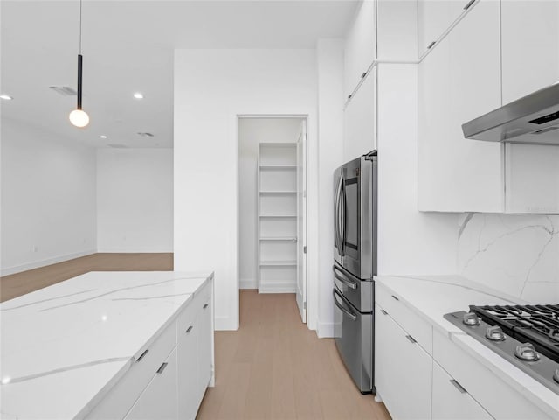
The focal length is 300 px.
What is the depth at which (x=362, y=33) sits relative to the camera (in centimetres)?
243

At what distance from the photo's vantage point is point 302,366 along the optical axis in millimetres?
2564

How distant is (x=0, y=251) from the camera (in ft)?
18.5

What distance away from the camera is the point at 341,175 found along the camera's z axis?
8.38 ft

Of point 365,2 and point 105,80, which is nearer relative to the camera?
point 365,2

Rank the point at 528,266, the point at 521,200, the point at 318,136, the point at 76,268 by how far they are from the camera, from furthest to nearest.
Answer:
1. the point at 76,268
2. the point at 318,136
3. the point at 528,266
4. the point at 521,200

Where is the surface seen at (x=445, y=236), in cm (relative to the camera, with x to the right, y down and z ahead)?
(120, 19, 219)

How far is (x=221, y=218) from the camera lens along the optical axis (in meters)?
3.32

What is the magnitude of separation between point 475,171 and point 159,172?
8.24 m

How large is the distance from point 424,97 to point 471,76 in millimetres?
495

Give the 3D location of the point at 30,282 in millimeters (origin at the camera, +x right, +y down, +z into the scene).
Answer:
(-4399, 1271, 5340)

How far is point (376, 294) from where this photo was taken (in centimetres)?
210

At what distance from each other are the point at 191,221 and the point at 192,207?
0.15 metres

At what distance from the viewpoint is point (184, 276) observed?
2.08 metres

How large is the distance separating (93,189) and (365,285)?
27.8 ft

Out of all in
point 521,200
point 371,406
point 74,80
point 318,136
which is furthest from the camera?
point 74,80

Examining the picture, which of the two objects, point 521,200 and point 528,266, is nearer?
point 521,200

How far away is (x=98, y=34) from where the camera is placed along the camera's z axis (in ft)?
9.65

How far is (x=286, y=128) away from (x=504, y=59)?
147 inches

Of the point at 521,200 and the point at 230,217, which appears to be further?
the point at 230,217

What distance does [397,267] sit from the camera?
2148 millimetres

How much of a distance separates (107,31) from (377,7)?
247cm

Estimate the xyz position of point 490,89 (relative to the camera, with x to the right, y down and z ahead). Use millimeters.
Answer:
(996, -567, 1430)
